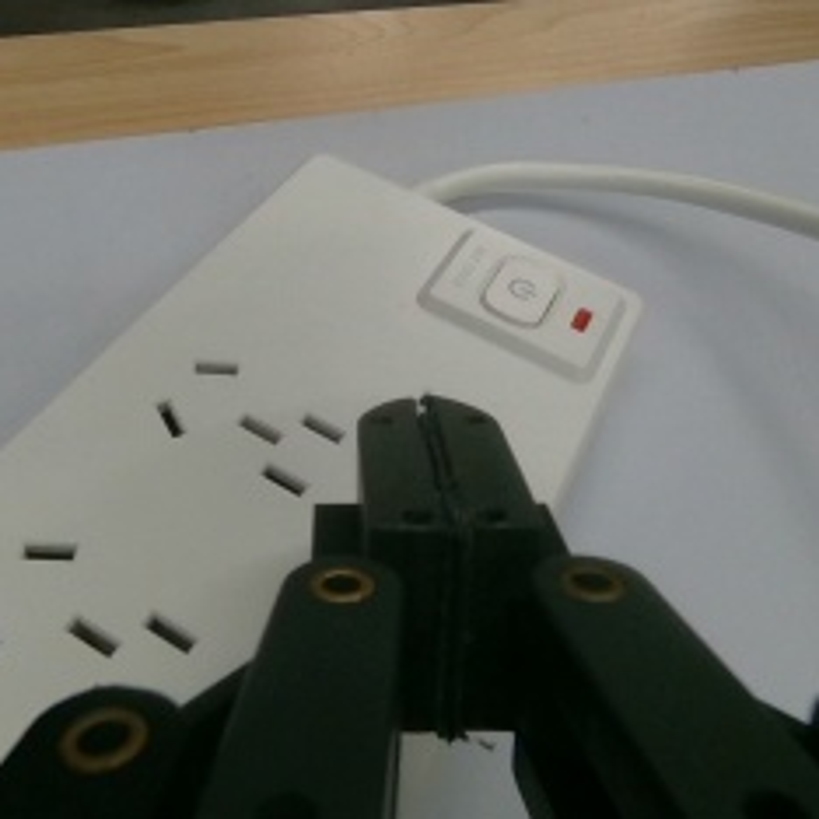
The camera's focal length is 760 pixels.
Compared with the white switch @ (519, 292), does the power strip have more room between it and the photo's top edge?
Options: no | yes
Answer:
yes
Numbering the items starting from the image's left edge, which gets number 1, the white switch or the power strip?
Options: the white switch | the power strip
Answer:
the power strip
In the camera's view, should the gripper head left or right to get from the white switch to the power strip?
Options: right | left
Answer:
left
